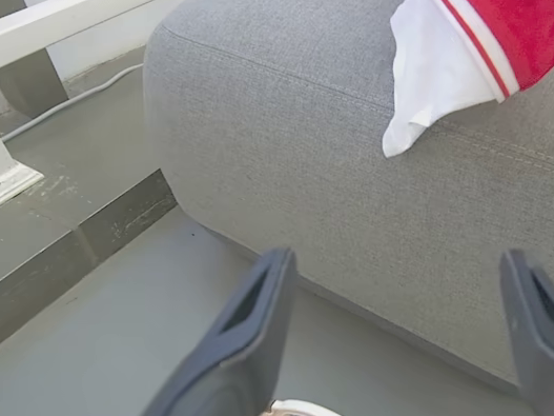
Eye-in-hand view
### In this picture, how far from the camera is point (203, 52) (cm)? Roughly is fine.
48 cm

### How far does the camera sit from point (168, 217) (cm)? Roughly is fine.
79 cm

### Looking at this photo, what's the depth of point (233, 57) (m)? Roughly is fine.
0.46 m

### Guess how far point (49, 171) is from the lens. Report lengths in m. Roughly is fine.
0.79 m

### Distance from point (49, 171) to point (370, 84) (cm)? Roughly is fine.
56 cm

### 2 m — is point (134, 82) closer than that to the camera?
yes

